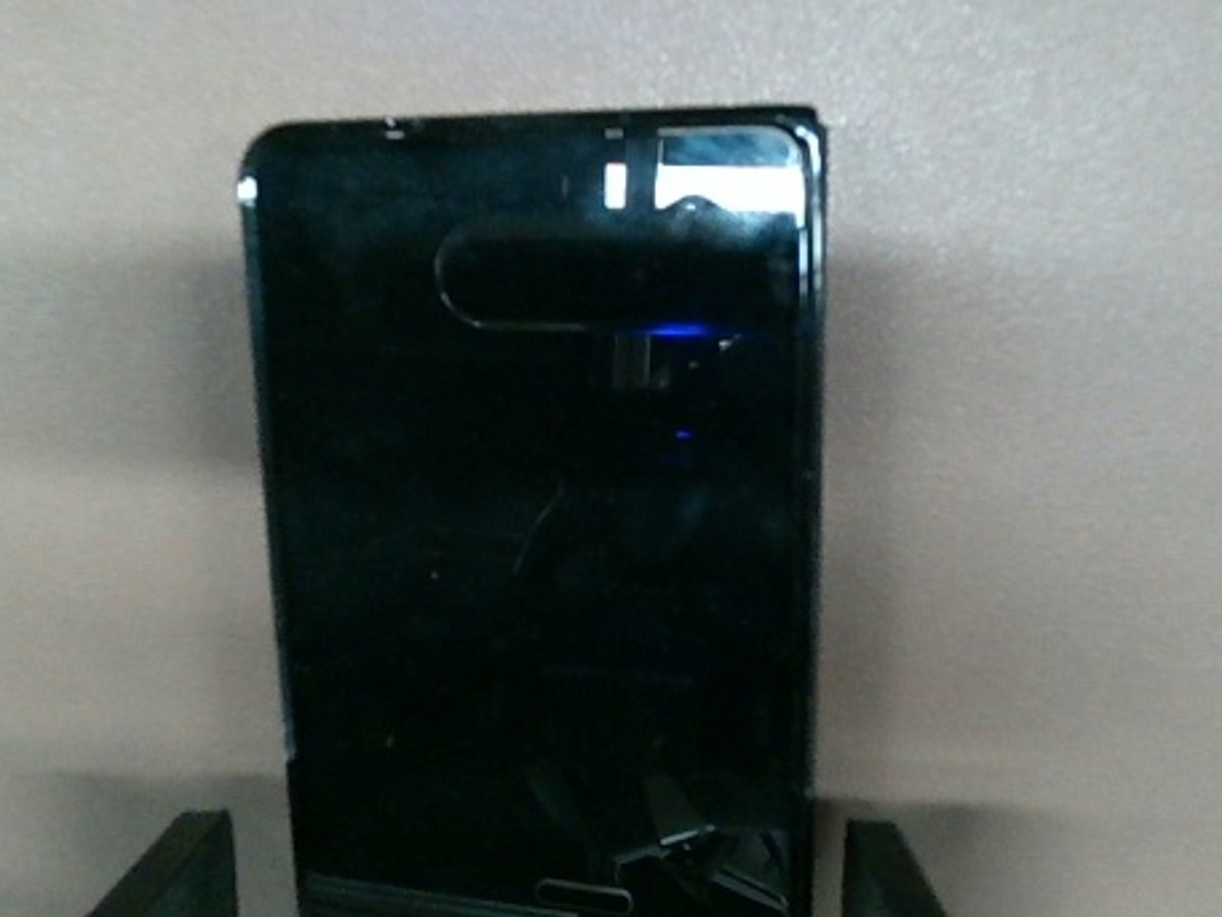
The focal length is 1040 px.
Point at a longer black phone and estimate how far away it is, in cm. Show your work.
Location: (541, 594)
Opposite edges: (274, 604), (816, 604)
Span in pixels = 816 - 274 = 542 px
Real span ~ 6.7 cm
Depth = focal length * real span / span in pixels = 1040 * 6.7 / 542 = 12.9 cm
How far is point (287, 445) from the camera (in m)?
0.125
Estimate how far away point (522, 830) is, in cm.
13.1
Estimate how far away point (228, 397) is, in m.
0.144
